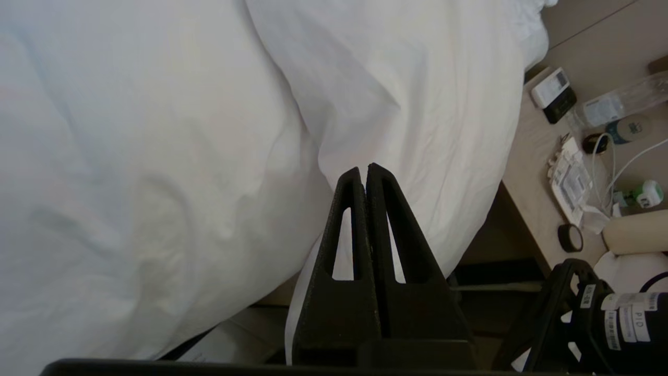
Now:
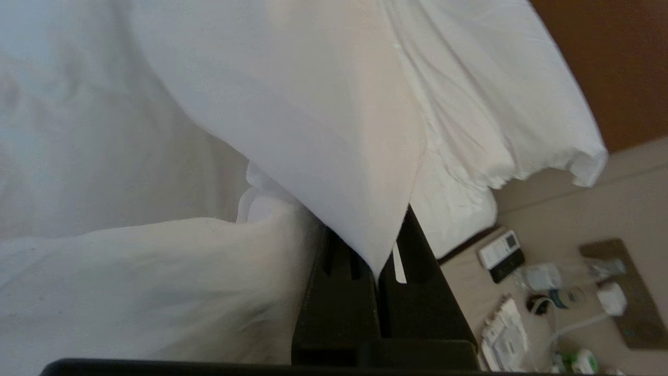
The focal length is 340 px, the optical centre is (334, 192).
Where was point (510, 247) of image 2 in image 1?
[562, 85]
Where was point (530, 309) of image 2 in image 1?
[590, 148]
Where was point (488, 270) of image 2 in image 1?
[543, 110]
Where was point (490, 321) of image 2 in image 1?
[554, 162]
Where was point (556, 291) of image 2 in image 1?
[615, 125]
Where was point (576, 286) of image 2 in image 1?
[639, 112]
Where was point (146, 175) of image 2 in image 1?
out of view
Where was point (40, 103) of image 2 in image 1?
out of view
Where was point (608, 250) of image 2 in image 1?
out of view
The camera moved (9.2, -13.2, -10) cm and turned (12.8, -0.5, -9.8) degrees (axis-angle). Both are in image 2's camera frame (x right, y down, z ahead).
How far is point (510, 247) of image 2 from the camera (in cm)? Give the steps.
Match in image 1: (562, 85)
Lens distortion: small
With the camera's turn undone = (562, 85) rotated by (-12.8, 0.5, 9.8) degrees = (567, 202)
Shift in x = 567 - 510 = 57 px
Pixels from centre = 567 - 334 = 233 px
Depth = (focal length * move right - pixels from centre * move ahead) / shift = (340 * 9.2 - 233 * (-10)) / 57 = (3128 - (-2330)) / 57 = 5458 / 57 = 95.8 cm
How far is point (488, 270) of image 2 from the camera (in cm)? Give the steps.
Match in image 1: (543, 110)
Lens distortion: small
With the camera's turn undone = (543, 110) rotated by (-12.8, 0.5, 9.8) degrees = (548, 223)
Shift in x = 548 - 488 = 60 px
Pixels from centre = 548 - 334 = 214 px
Depth = (focal length * move right - pixels from centre * move ahead) / shift = (340 * 9.2 - 214 * (-10)) / 60 = (3128 - (-2140)) / 60 = 5268 / 60 = 87.8 cm
